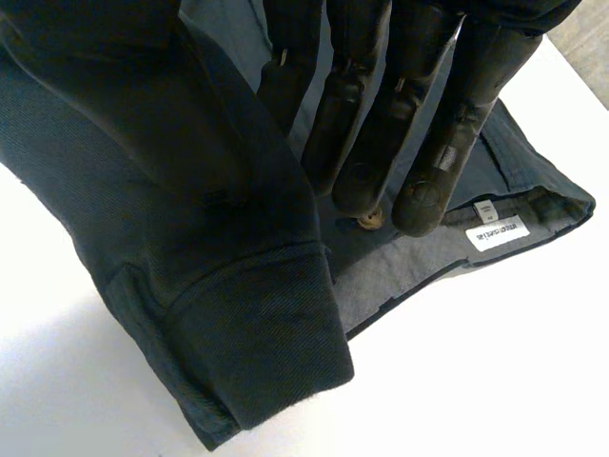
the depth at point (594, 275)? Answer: I'd estimate 306 millimetres.
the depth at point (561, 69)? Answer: I'd estimate 569 millimetres.
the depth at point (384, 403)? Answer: I'd estimate 175 millimetres.
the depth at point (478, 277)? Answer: I'd estimate 239 millimetres.
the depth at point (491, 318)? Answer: I'd estimate 227 millimetres.
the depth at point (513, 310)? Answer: I'd estimate 240 millimetres.
